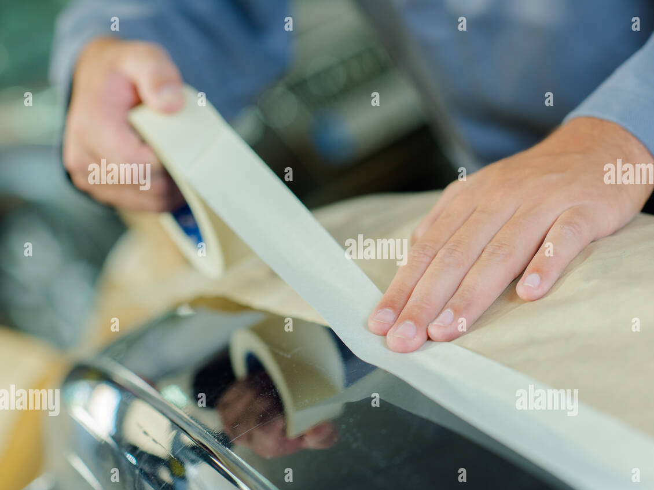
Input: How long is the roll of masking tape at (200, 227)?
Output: approx. 11 cm
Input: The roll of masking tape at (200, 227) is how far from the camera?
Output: approx. 58 cm
